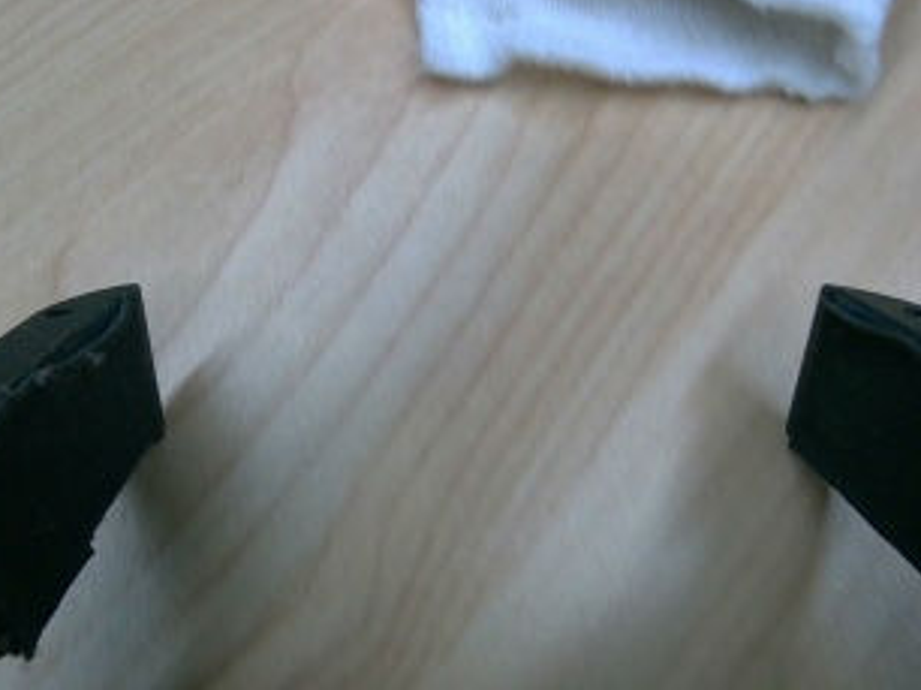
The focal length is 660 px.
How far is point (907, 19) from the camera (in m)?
0.128
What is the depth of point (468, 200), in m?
0.111
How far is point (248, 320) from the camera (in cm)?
10.2
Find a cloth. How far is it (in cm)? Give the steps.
Location: (726, 28)
Opposite edges: (422, 33), (880, 33)
Apparent span = 880 - 422 = 458 px
Actual span ≈ 8.0 cm
Depth = focal length · actual span / apparent span = 660 · 8.0 / 458 = 11.5 cm
